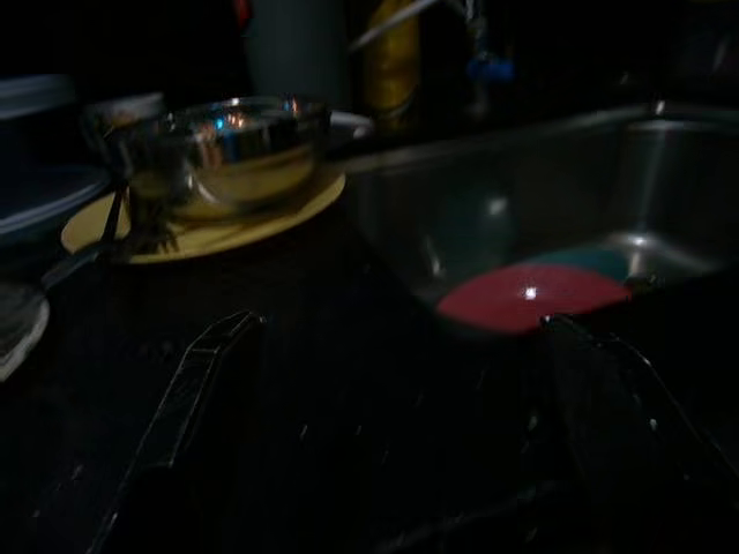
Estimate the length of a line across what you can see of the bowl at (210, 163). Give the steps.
Physical span: about 14.2 cm
Endpoints: (130, 180), (326, 139)
Apparent span = sqrt((326 - 130)^2 + (180 - 139)^2) = 200 px
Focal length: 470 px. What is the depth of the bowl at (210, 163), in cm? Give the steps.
Distance = focal length * physical span / apparent span = 470 * 14.2 / 200 = 33.4 cm
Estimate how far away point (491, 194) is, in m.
0.60
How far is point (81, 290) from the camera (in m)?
0.28
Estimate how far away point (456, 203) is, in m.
0.59
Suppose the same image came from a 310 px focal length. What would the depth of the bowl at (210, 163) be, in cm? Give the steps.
Distance = focal length * physical span / apparent span = 310 * 14.2 / 200 = 22.0 cm
